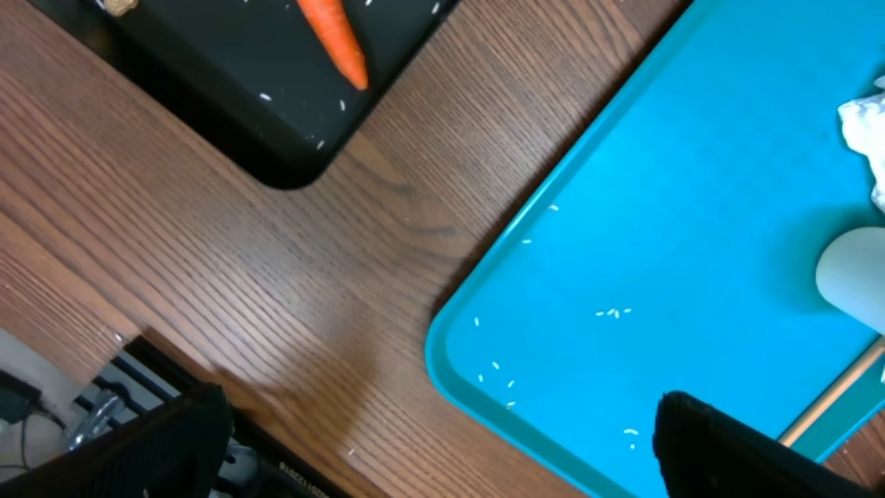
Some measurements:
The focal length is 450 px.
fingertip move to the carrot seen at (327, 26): left by 6.2 centimetres, up by 7.4 centimetres, forward by 19.6 centimetres
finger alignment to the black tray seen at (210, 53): left by 13.5 centimetres, up by 6.1 centimetres
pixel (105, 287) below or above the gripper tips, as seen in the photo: above
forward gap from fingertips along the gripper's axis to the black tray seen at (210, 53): 21.2 centimetres
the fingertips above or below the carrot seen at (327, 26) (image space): below
